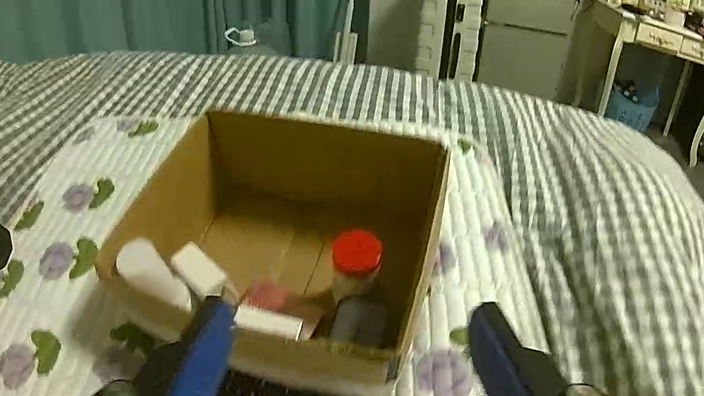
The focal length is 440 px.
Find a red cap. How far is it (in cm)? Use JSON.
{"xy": [358, 253], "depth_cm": 31.7}
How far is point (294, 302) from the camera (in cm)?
36.0
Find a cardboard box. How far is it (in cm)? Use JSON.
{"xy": [263, 192], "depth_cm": 44.7}
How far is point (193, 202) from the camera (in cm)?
39.3
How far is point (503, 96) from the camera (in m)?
0.643
